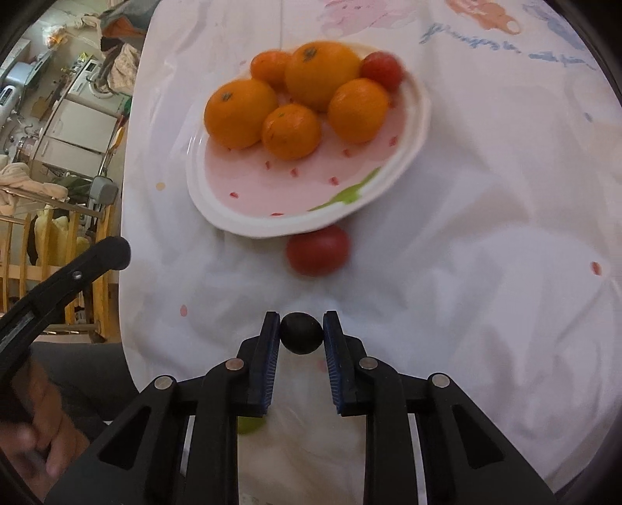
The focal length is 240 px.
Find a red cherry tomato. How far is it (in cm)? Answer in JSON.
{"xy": [317, 251], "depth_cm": 13.5}
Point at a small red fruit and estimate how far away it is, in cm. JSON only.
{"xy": [383, 70], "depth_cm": 11.4}
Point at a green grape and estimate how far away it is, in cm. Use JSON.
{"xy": [248, 425], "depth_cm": 13.0}
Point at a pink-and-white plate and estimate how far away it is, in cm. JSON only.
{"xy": [217, 210], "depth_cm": 16.3}
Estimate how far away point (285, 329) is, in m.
0.11
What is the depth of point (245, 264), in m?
0.17
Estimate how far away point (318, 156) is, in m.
0.17
